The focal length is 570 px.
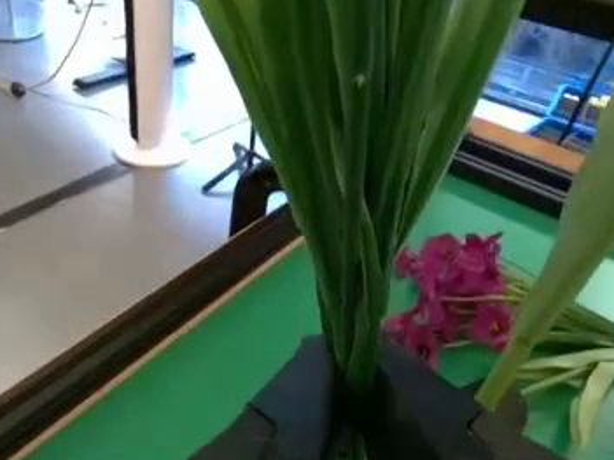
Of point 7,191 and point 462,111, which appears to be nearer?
point 462,111

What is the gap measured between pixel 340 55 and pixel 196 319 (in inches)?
11.40

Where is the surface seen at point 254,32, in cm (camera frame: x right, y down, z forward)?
(-0.7, -2.7, 8.0)

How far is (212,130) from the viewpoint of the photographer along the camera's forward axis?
2.598 m

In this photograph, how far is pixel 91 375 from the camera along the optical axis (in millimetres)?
292

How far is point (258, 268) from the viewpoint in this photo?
397 mm

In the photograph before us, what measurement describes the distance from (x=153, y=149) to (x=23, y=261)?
30.67 inches

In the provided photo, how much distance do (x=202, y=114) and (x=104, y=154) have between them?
584 mm

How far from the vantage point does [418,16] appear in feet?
0.259

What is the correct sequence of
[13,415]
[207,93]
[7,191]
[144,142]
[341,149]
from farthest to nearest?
[207,93] → [144,142] → [7,191] → [13,415] → [341,149]

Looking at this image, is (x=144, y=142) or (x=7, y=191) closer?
(x=7, y=191)

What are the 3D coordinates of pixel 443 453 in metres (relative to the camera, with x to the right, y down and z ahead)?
(0.015, 0.025, 0.062)

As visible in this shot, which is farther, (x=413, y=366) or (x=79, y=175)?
(x=79, y=175)

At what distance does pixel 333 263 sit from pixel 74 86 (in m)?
3.021

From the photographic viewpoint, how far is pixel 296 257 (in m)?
0.416

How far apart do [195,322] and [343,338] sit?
0.867 ft

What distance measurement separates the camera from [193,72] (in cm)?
311.8

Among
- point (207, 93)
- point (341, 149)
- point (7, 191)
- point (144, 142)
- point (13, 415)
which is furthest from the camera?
point (207, 93)

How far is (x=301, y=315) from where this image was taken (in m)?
0.367

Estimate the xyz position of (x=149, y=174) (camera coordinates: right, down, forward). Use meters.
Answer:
(-0.617, -0.217, 2.220)

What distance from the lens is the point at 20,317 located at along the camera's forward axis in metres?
1.535

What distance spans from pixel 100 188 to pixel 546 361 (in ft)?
6.590

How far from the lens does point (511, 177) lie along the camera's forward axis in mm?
537
